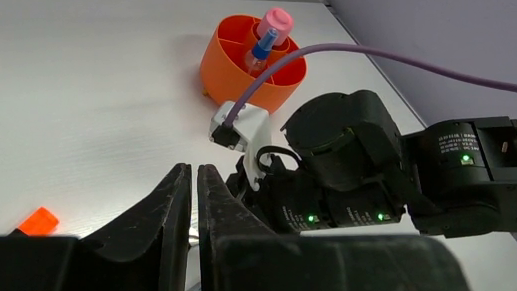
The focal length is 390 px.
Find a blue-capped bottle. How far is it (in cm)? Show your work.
Position in the image: (256, 57)
Edge pixels: (247, 71), (278, 34)
Span in the image = √((278 - 247)² + (71 - 34)²) = 48 px
Physical span ≈ 6.4 cm
Distance = focal length · physical span / span in the image = 390 · 6.4 / 48 = 52.0 cm
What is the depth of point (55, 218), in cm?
39.9
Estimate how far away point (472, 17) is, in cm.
75.1
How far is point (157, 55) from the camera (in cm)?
61.8
